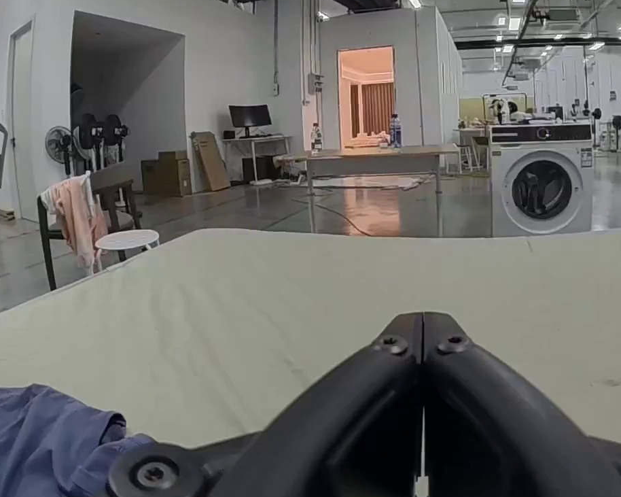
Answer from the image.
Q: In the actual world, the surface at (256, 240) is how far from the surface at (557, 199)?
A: Straight line: 1.75 m.
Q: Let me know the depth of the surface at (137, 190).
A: 6.21 m, roughly.
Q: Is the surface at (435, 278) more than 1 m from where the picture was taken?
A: no
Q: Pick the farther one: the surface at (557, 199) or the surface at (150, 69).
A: Probably the surface at (150, 69).
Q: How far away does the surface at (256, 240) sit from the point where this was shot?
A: Its depth is about 1.10 m.
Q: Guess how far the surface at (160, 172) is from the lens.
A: Somewhere near 5.58 m.
